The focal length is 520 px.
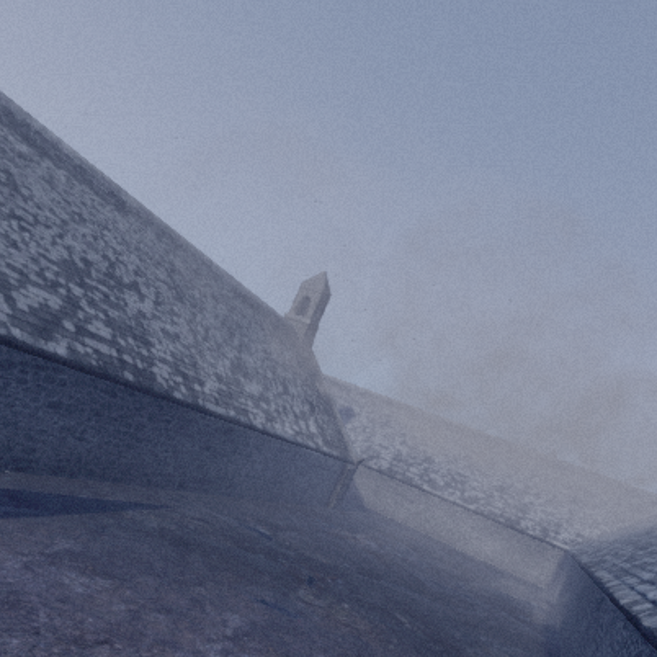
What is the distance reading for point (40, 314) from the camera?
13.1 metres

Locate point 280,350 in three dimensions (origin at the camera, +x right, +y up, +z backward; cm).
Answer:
(-239, -136, -2801)

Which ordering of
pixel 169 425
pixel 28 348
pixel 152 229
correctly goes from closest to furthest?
1. pixel 28 348
2. pixel 169 425
3. pixel 152 229

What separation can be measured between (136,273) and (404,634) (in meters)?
14.1

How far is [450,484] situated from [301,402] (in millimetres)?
15998

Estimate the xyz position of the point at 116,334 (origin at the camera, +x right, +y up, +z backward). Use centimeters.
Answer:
(-583, -30, -1549)

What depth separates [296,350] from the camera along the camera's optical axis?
30754 mm

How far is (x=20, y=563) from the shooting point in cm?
805

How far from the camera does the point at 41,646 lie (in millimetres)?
6045

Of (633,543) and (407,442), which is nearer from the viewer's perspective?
(633,543)

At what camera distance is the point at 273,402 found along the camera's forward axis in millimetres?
23364

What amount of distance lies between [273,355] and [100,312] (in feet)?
39.3

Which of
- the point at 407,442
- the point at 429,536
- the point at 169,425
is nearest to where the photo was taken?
the point at 169,425

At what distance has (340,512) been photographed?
93.9ft

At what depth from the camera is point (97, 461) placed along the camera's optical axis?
14672 mm

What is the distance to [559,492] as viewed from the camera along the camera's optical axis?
35.7 meters

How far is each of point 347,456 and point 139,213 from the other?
16.0m

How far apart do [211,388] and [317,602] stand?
9.35 m

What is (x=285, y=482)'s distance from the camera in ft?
78.1

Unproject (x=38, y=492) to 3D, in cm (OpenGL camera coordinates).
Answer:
(-630, -370, -1183)

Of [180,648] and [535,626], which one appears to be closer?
[180,648]

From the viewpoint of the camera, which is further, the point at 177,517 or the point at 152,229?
the point at 152,229

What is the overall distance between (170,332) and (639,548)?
17.0 m
